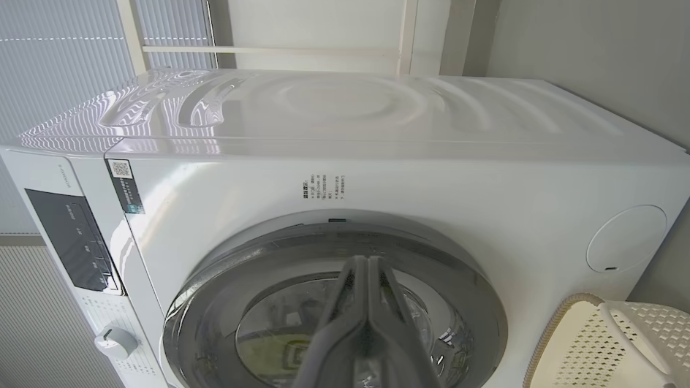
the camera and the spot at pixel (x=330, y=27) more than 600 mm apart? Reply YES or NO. YES
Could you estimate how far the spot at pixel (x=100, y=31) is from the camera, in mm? 1047 mm
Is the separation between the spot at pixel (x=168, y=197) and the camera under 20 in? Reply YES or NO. YES
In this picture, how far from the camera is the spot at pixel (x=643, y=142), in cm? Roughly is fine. 42 cm
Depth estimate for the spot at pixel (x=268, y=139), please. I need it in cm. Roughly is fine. 40 cm
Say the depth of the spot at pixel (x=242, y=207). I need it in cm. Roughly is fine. 40 cm
